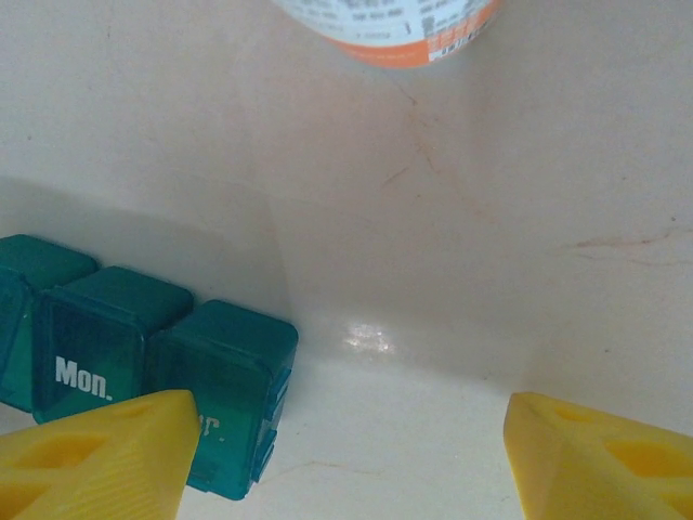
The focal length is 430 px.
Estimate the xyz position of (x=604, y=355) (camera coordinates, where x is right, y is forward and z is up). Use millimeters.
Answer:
(57, 92, -21)

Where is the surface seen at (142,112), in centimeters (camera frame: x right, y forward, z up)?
(-4.7, 9.9, 3.5)

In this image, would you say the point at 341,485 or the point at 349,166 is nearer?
the point at 349,166

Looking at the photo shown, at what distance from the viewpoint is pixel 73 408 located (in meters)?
0.099

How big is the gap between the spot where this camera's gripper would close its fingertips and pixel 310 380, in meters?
0.020

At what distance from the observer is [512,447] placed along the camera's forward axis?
0.090 metres

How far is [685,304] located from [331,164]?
0.079 metres

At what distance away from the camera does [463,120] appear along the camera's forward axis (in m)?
0.085

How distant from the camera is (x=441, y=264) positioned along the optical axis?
0.094 m

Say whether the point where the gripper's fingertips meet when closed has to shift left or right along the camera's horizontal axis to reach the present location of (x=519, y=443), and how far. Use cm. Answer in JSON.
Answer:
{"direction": "right", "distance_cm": 3.5}

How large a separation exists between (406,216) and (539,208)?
0.089 feet

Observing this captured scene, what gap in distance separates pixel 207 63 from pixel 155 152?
0.025 m

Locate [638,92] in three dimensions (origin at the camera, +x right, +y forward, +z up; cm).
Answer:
(5.4, 7.7, 3.1)

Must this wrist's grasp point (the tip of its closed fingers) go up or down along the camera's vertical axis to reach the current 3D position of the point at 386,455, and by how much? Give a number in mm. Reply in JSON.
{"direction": "down", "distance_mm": 18}

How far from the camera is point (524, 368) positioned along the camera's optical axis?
97 mm

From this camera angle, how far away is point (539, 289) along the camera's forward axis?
91 millimetres

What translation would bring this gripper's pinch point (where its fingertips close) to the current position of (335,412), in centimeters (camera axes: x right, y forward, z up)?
(-0.4, 1.8, -0.6)

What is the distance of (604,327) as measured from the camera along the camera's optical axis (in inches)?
3.57

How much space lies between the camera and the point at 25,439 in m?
0.069

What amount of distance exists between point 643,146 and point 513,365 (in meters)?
0.052

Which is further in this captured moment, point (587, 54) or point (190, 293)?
point (190, 293)

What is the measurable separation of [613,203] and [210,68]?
0.289ft

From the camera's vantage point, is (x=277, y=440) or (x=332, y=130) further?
(x=277, y=440)

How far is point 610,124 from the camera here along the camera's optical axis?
79 mm

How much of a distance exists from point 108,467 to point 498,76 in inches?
3.71
